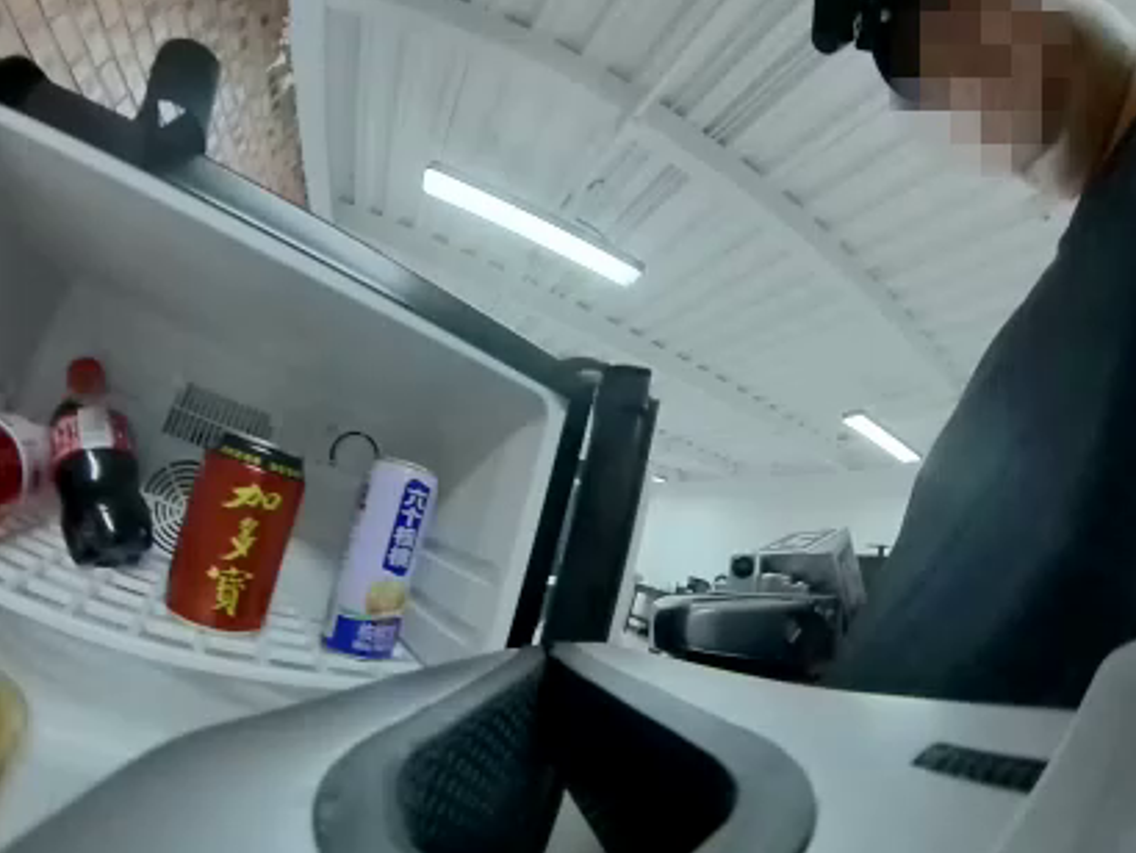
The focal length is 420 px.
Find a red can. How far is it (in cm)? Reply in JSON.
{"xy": [236, 535], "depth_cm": 21.0}
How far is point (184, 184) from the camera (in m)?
0.152
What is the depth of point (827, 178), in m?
1.498
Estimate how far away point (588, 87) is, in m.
1.417
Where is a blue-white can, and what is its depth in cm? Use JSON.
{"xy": [380, 558], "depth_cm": 28.9}
